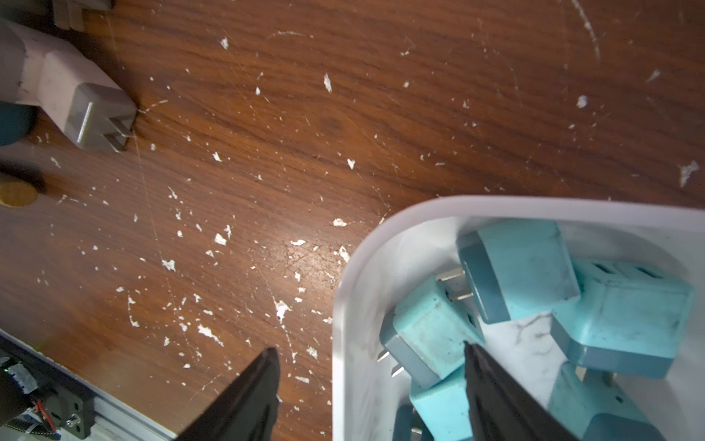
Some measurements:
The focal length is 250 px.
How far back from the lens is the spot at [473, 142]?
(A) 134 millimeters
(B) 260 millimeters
A
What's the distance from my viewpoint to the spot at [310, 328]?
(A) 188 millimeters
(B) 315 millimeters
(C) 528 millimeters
A
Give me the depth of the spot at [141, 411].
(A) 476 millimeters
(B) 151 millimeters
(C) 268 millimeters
C
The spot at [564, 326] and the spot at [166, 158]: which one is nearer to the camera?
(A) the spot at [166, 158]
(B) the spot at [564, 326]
B
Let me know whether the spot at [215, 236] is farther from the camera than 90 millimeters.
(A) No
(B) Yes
B
